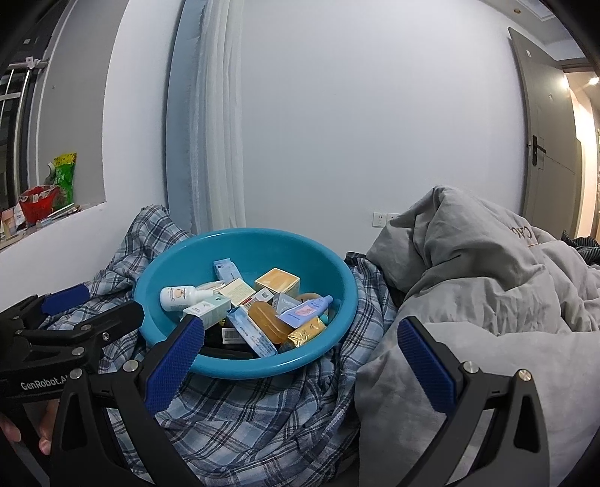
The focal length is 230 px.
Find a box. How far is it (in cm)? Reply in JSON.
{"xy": [278, 281], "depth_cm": 39.4}
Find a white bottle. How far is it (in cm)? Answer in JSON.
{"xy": [176, 298], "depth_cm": 31.2}
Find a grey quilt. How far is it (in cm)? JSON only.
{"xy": [450, 237], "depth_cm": 25.0}
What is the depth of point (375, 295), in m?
0.38
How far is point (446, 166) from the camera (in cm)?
114.6
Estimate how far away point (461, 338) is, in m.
0.13
